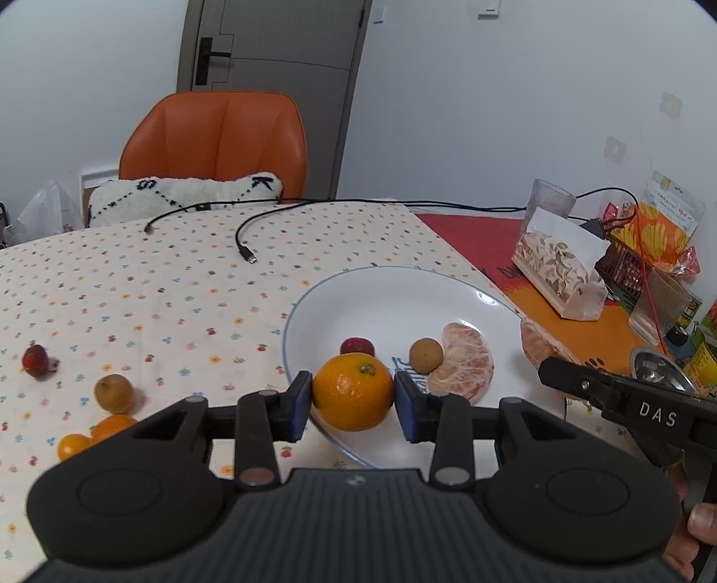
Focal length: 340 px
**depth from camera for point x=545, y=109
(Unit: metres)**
Around 0.695 metres

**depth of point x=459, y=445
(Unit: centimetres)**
Around 7.2 centimetres

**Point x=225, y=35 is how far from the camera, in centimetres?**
Around 107.0 centimetres

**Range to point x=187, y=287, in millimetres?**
Around 290 millimetres

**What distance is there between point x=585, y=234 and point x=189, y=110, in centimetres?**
Around 87.4 centimetres

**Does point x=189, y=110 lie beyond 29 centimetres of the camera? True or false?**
True

